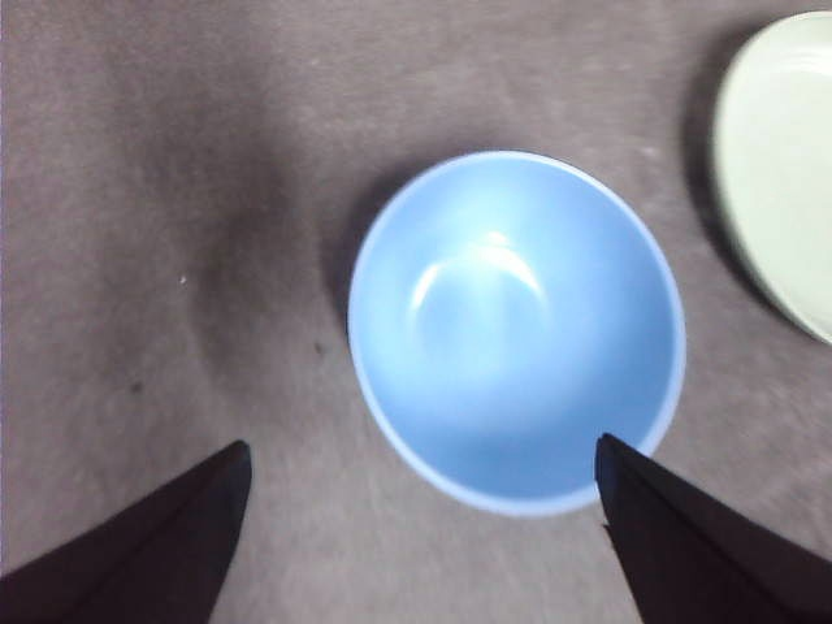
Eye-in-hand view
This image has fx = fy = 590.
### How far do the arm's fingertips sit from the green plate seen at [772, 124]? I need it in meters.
~0.320 metres.

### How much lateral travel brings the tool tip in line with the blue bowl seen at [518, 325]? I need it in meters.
Right by 0.042 metres.

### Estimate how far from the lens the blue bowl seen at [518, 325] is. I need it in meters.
~0.277 metres.

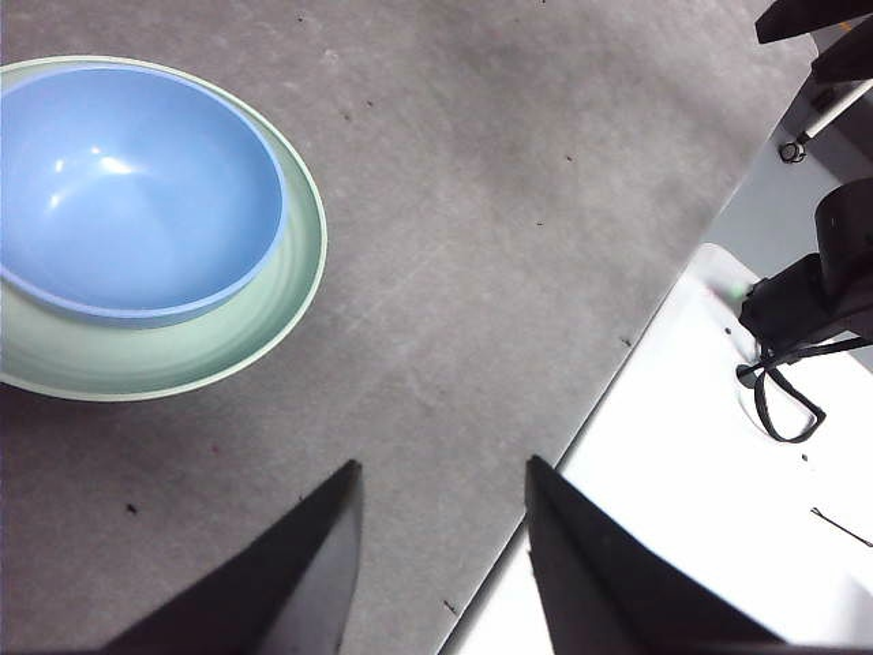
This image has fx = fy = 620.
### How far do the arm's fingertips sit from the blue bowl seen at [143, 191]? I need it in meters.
~0.269 metres.

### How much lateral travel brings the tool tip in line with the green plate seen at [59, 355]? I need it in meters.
Left by 0.161 metres.

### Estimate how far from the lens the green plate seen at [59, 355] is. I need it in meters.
~0.258 metres.

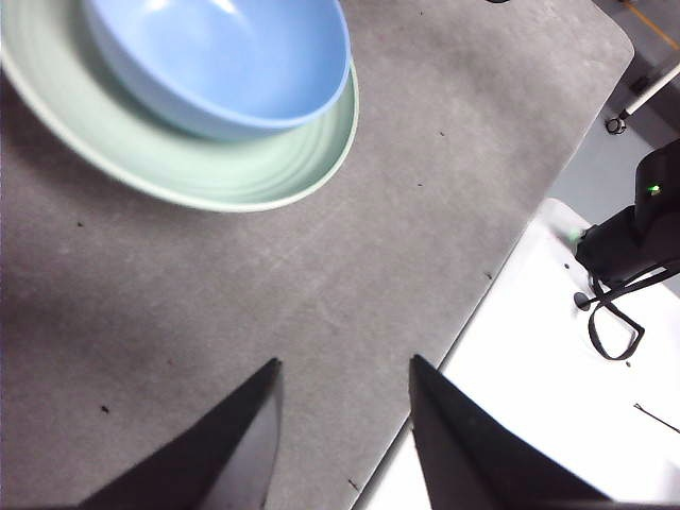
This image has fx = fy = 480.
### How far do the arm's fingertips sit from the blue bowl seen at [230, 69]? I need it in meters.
~0.290 metres.

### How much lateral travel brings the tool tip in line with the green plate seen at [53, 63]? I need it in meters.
Left by 0.168 metres.

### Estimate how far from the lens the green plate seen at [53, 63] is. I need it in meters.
~0.275 metres.

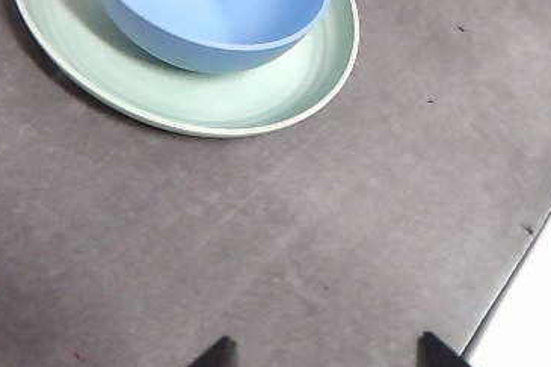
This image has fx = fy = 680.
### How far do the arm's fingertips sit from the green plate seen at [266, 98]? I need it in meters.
~0.300 metres.

